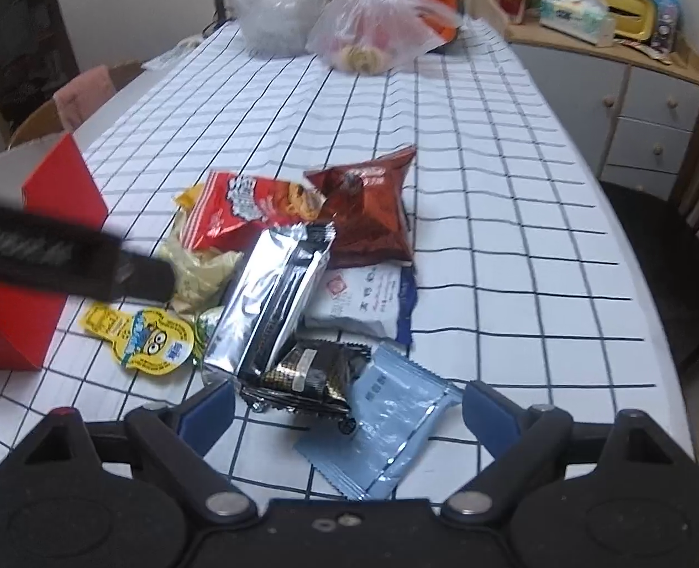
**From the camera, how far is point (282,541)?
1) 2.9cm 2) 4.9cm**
2)

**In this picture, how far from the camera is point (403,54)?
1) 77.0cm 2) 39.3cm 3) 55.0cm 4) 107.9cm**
3)

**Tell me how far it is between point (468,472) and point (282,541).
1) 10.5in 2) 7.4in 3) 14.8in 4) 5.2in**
2)

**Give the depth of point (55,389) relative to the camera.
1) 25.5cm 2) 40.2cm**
1)

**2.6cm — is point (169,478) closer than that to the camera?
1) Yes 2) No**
2)

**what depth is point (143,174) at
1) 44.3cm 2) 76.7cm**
1)

